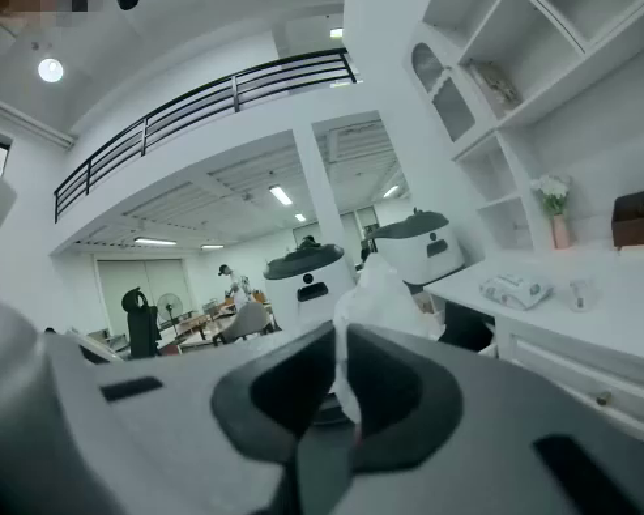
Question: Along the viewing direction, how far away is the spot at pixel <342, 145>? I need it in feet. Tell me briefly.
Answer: Roughly 9 feet.

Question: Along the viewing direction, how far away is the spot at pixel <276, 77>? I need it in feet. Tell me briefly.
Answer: Roughly 6 feet.

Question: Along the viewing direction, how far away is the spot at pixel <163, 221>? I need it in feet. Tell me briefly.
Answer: Roughly 11 feet.

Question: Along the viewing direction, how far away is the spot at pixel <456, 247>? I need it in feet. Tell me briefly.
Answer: Roughly 4 feet.

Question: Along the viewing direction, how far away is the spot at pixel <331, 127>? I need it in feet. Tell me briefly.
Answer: Roughly 6 feet.

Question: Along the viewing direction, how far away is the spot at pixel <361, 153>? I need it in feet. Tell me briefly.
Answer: Roughly 11 feet.

